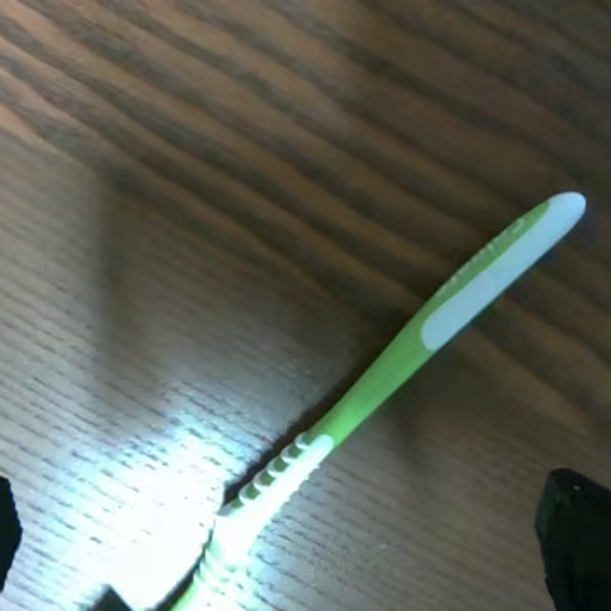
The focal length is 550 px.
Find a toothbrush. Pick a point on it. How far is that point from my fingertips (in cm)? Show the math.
Where the fingertips would meet: pixel (259, 502), depth ~ 9.5 cm
Toothbrush: pixel (540, 228), depth ~ 12.5 cm
Forward = object depth - fingertip depth = 12.5 - 9.5 = 3.0 cm
Right of the fingertips ~ 6.4 cm
Down from the fingertips ~ -5.2 cm
Distance = sqrt(forward**2 + right**2 + down**2) = sqrt(3.0**2 + 6.4**2 + (-5.2)**2) = 8.8 cm
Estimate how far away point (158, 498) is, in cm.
14.4
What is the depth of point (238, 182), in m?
0.136
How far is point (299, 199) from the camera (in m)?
0.136
